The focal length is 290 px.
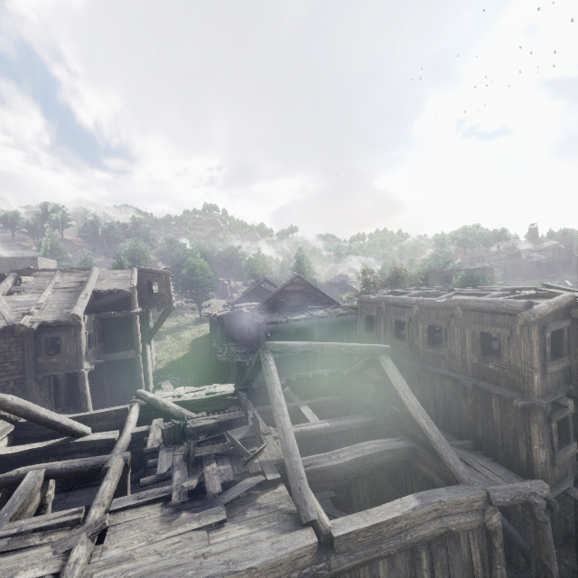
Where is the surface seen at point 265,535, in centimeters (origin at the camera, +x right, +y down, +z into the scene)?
(-52, 535, 628)

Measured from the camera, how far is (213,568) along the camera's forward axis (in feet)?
18.0

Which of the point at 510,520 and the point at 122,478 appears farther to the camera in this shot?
the point at 510,520

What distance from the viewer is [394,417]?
10672 millimetres

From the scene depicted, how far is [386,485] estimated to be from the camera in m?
11.4

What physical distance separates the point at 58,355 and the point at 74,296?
141 inches

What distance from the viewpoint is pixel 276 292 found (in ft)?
82.2

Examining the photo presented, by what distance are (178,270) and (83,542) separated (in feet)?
169

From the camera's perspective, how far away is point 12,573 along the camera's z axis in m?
5.57

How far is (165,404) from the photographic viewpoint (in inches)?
481

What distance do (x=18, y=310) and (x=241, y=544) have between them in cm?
1706

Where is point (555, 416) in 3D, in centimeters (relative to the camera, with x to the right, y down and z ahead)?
(837, 401, 906)

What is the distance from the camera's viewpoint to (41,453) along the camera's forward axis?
966 cm

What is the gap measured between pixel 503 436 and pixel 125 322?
22405 millimetres

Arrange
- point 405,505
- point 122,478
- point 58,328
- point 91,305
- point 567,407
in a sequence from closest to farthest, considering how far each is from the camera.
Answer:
point 405,505
point 567,407
point 122,478
point 58,328
point 91,305

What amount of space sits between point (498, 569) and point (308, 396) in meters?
9.31

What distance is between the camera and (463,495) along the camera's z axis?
7227mm

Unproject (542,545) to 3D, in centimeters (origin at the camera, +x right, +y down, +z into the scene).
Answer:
(712, 722, 812)

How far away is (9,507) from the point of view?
710 cm

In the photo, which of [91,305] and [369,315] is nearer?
[369,315]

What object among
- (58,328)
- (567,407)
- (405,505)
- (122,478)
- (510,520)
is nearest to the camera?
(405,505)

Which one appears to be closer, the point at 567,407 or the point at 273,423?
the point at 567,407

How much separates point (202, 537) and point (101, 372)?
59.9 feet
